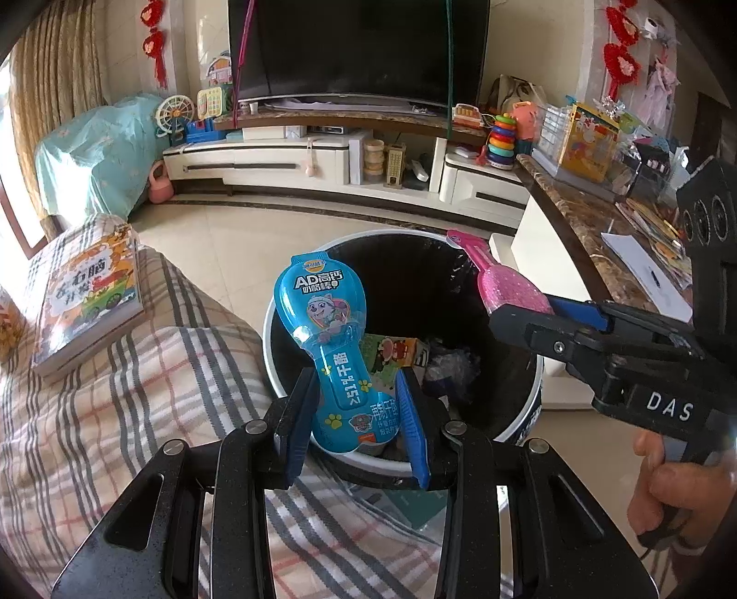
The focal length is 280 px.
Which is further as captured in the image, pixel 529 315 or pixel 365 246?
pixel 365 246

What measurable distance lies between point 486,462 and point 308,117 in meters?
1.31

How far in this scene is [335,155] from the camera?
3.643 feet

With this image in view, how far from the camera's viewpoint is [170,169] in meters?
1.32

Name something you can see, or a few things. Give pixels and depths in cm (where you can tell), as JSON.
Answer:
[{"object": "marble counter", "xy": [590, 231], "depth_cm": 41.4}, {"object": "round white bin", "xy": [530, 406], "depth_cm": 14.5}, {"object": "plaid-covered sofa", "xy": [115, 415]}, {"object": "blue snack wrapper", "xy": [330, 332], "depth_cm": 12.3}]

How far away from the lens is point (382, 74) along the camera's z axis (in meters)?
0.94

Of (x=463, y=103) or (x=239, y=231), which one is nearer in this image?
(x=463, y=103)

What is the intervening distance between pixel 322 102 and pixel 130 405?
137.5cm

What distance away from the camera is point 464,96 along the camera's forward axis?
906 mm

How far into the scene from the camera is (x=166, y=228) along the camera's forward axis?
1226 mm

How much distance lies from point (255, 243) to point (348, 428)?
3.754 ft

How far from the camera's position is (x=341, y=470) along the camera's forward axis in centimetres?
15.5

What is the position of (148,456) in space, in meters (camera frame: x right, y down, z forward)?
(-0.131, 0.097, 0.125)

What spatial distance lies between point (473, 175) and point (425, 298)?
0.98 m

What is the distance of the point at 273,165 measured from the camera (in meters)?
1.20

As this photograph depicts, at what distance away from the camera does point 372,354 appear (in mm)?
277

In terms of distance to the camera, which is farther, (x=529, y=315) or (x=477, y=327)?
(x=477, y=327)

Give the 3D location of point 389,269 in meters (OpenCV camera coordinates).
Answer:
(0.033, -0.032, 0.267)
